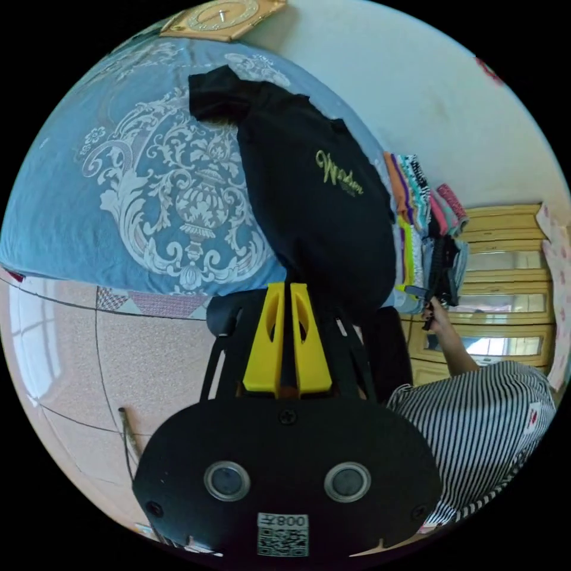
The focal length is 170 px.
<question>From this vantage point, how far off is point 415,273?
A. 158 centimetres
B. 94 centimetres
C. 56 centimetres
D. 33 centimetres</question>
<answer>B.</answer>
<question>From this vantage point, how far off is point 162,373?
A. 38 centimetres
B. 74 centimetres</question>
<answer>B.</answer>
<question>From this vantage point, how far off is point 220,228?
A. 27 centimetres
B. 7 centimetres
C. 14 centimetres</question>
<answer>A.</answer>
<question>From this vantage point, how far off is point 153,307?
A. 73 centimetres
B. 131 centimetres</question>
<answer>A.</answer>
